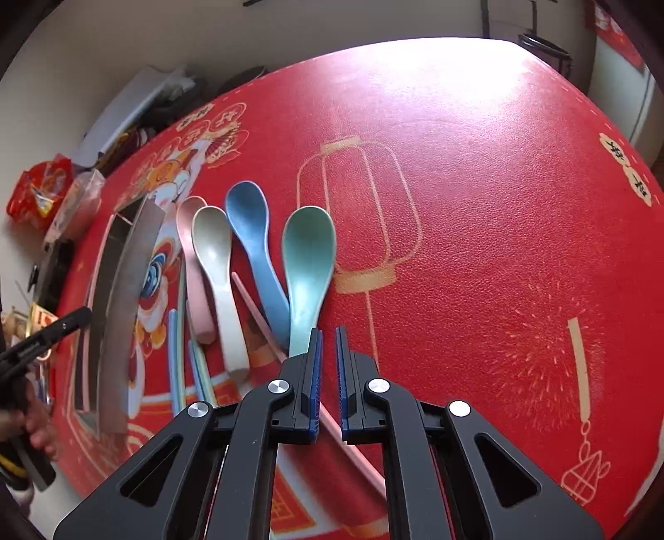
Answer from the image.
How far is the surface at (121, 166) from the surface at (480, 349)? I need it in centimetres. Round it. Number only.
=> 81
Give me the range from the camera to the surface at (424, 198). I need it in centimetres. Round it. Number only.
=> 17
How far is the surface at (488, 83) located from the surface at (400, 323)? I need it in centimetres. Round it. Number only.
=> 33
What's the camera's distance to the surface at (121, 166)? I need it in centimetres. Round it. Number only.
=> 48
For my depth test, please say which of the surface at (234, 191) and the surface at (400, 323) is the farther object.
=> surface at (234, 191)
